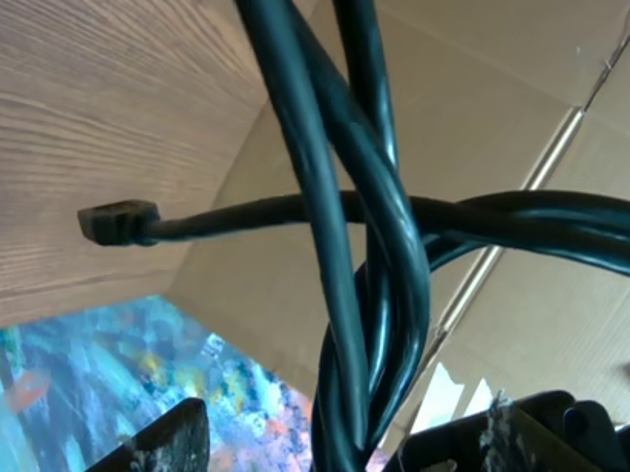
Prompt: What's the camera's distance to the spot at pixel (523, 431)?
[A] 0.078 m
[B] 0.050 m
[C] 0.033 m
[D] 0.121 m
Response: [A]

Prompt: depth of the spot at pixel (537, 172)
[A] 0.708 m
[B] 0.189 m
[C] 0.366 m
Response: [A]

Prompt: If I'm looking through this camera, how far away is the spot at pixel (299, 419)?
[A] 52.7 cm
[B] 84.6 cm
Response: [B]

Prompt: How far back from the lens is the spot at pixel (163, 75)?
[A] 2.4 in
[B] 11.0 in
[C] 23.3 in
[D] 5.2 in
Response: [C]

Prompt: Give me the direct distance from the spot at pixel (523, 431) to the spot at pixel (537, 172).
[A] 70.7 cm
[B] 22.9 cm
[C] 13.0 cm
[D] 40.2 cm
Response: [A]

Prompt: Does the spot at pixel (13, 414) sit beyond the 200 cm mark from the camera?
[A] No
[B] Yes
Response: [A]

